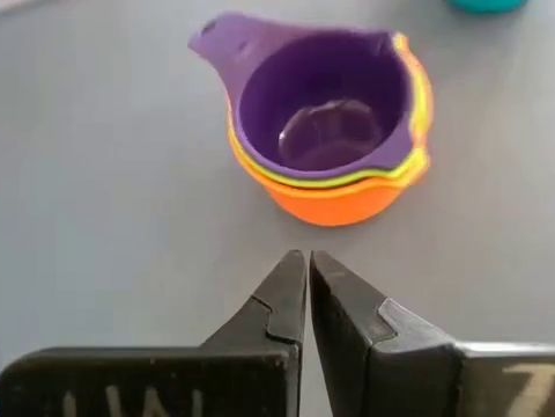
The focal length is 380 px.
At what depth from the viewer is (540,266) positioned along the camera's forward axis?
163mm

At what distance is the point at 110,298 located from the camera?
0.210 m

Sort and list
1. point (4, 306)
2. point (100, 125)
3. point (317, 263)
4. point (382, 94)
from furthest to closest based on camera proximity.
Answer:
1. point (100, 125)
2. point (4, 306)
3. point (382, 94)
4. point (317, 263)

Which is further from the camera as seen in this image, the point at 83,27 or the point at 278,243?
the point at 83,27

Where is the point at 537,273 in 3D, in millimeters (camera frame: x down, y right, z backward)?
(28, 112, -162)

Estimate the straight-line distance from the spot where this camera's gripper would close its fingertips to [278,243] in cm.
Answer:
8.9

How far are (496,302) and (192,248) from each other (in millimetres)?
150

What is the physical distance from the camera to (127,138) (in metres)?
0.256

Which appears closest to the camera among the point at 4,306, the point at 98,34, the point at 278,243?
the point at 278,243

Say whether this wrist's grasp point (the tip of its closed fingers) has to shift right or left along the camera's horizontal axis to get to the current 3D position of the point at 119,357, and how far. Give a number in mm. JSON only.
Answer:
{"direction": "left", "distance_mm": 25}

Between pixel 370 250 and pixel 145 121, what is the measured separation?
174 mm

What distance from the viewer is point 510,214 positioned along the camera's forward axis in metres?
0.175

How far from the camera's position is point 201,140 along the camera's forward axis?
0.239 m

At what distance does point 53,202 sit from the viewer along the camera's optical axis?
0.820 ft

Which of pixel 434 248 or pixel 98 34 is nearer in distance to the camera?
pixel 434 248

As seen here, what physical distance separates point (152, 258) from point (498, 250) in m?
0.177

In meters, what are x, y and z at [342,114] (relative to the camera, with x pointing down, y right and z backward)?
(-0.048, 0.033, -0.192)

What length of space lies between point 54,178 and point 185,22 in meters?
0.151

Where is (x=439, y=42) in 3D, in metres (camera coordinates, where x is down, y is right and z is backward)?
(-0.098, 0.096, -0.223)

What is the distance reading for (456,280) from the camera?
6.67 inches

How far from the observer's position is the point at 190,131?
24.5 cm

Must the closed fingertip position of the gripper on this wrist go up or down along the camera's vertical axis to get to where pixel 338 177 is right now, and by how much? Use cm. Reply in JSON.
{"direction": "up", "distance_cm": 3.1}

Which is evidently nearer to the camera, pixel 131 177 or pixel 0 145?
pixel 131 177

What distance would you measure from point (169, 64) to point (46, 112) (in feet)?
0.342

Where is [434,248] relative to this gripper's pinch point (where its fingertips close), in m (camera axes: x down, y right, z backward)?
(-0.001, 0.063, -0.069)

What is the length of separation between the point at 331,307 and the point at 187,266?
0.455 feet

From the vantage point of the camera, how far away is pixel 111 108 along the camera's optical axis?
273 mm
